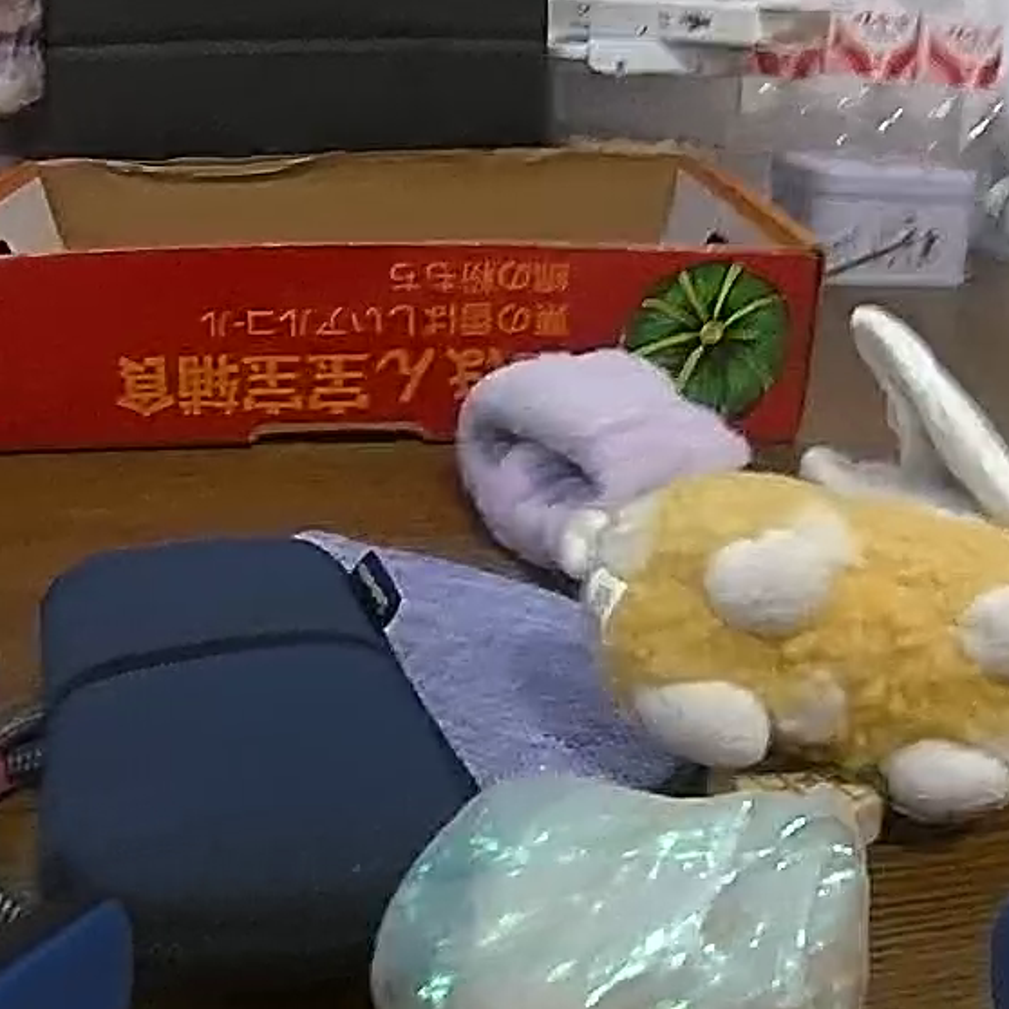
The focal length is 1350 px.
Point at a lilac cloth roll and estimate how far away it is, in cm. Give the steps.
Location: (590, 447)
Endpoints: (478, 516), (671, 382)
Size in pixels = √((671 - 478)² + (516 - 382)²) = 235 px
True size ≈ 6.5 cm
Depth = focal length · true size / size in pixels = 1350 · 6.5 / 235 = 37.3 cm
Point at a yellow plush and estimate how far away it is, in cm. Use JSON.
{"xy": [843, 637], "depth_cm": 24.7}
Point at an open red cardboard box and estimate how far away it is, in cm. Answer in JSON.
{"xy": [355, 348], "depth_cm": 43.4}
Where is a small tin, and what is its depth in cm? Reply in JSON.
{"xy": [879, 221], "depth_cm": 69.9}
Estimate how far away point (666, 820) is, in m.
0.178
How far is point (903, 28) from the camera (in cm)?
74.2
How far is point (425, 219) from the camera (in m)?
0.636
